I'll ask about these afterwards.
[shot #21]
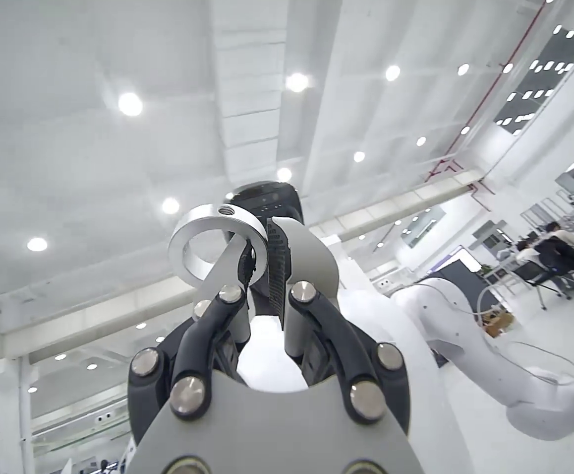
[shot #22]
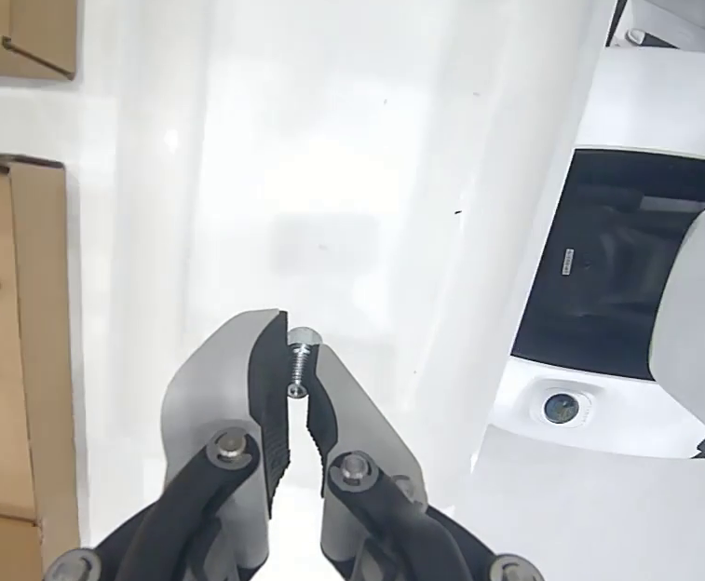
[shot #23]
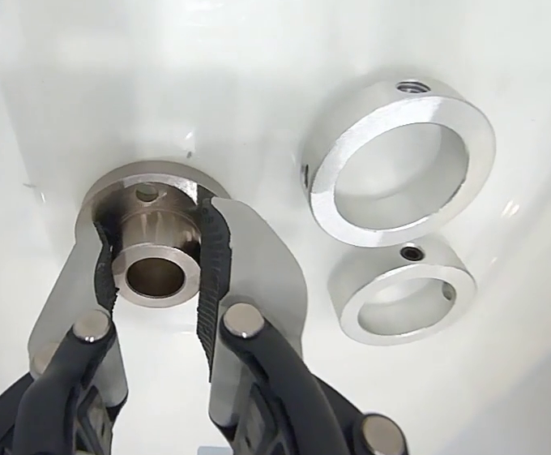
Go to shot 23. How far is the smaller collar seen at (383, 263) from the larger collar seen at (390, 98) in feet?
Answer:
0.2 feet
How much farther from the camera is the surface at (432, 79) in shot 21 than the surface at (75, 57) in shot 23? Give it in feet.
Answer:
14.8 feet
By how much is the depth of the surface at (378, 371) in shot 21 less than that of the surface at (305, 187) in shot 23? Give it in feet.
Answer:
0.2 feet
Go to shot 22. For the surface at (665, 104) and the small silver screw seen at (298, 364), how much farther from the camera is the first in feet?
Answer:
1.7 feet
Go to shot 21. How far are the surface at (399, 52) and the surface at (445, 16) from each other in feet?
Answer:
3.3 feet
